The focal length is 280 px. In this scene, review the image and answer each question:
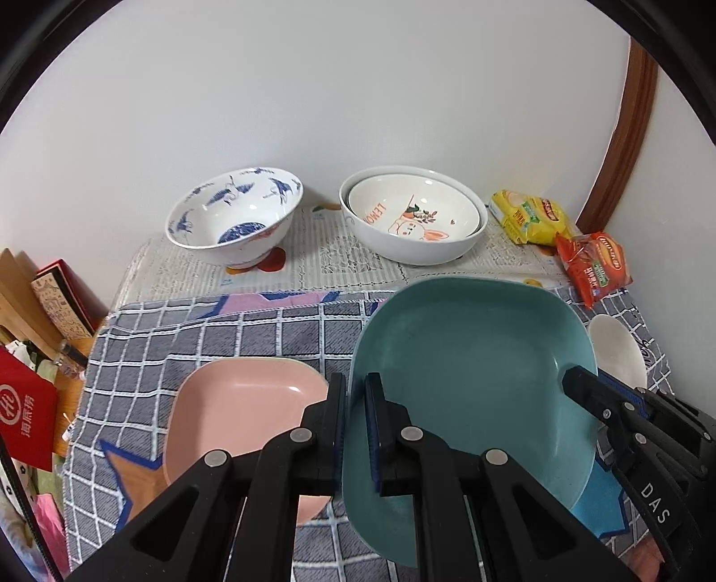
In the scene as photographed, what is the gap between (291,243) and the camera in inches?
14.55

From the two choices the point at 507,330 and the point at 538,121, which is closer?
the point at 507,330

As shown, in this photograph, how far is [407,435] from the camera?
7.7cm

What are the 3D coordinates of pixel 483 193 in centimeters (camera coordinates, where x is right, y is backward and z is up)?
(24.5, -44.5, 22.2)

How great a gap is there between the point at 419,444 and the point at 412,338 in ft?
0.244

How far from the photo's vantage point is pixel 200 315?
0.280 meters

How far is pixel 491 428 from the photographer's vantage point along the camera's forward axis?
0.427 feet

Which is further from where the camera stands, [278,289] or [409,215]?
[409,215]

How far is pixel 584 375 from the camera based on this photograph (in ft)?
0.355

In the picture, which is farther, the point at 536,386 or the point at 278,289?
the point at 278,289

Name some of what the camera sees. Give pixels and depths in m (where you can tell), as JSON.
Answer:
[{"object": "smaller lettered bowl", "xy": [412, 210], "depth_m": 0.400}, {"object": "blue-patterned bowl", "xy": [233, 215], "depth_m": 0.365}, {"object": "teal plate", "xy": [470, 371], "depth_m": 0.141}, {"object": "red packet", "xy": [27, 416]}, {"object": "large white bowl", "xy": [415, 241], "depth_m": 0.273}, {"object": "grey checked cloth", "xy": [188, 331], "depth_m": 0.260}]

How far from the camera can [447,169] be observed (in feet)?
1.324

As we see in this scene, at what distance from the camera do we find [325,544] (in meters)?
0.157

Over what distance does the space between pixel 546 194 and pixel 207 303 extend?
0.663 meters

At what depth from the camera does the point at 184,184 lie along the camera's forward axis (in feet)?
1.130

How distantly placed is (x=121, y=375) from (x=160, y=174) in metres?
0.307

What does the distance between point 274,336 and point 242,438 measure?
0.333 feet

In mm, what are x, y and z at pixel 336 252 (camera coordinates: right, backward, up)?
(-22, -357, 78)
